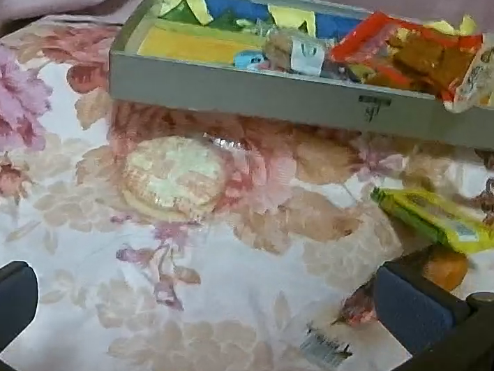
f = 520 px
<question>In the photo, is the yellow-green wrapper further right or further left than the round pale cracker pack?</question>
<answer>right</answer>
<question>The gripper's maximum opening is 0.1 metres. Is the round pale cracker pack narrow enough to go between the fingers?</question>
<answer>Yes.</answer>
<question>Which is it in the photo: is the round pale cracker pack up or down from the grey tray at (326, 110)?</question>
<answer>down</answer>
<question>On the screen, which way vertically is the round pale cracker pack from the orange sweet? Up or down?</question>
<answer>up</answer>
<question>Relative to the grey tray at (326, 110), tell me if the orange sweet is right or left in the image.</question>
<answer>right</answer>
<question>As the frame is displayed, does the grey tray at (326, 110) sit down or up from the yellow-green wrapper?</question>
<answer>up</answer>
